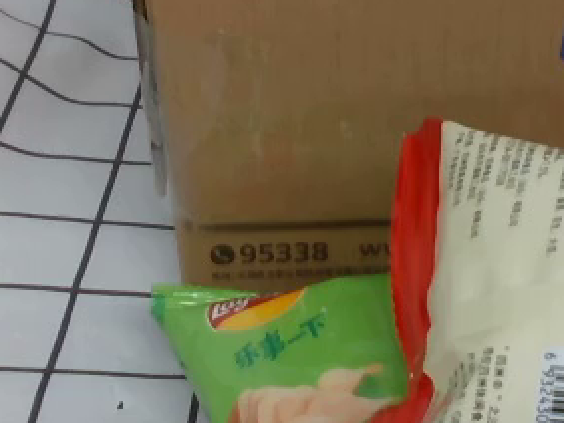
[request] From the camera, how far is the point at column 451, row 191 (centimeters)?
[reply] 29.7 centimetres.
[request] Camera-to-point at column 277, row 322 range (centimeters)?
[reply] 35.3 centimetres.
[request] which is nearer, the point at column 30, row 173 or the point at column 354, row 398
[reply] The point at column 354, row 398.
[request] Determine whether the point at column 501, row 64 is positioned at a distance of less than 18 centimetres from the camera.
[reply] No.
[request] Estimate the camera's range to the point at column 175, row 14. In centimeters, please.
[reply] 35.4 centimetres.
